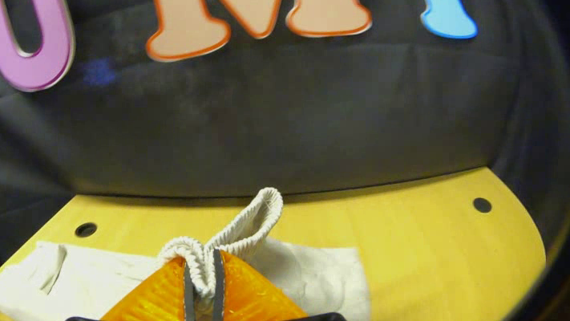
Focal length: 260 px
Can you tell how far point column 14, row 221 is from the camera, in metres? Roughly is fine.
It's about 0.43 metres away.
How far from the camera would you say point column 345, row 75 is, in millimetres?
I'd estimate 319 millimetres.
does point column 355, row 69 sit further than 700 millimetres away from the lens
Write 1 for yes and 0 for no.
0
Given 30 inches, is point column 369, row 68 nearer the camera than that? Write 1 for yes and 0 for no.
1
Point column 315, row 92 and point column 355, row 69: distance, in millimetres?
Close to 67 millimetres.
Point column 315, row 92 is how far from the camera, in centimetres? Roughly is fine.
About 33 centimetres.
